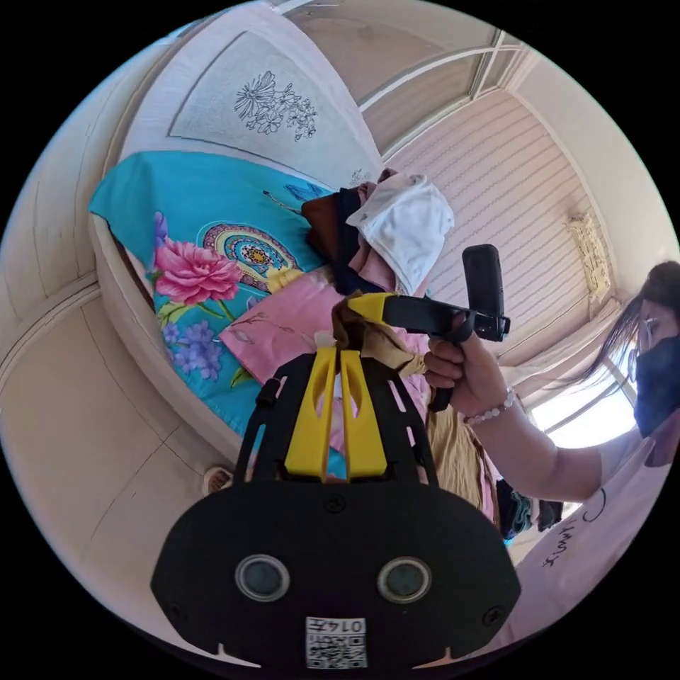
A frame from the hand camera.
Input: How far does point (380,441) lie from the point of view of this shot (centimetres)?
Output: Roughly 6.9 centimetres from the viewpoint.
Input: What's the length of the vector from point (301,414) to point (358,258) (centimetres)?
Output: That's roughly 49.5 centimetres.
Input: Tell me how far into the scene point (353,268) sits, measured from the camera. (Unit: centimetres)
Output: That's 50.3 centimetres.
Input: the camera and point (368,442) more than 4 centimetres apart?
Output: Yes
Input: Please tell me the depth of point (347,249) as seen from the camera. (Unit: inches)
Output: Roughly 19.9 inches from the viewpoint.
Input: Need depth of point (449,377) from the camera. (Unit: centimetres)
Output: Maybe 19.8 centimetres.
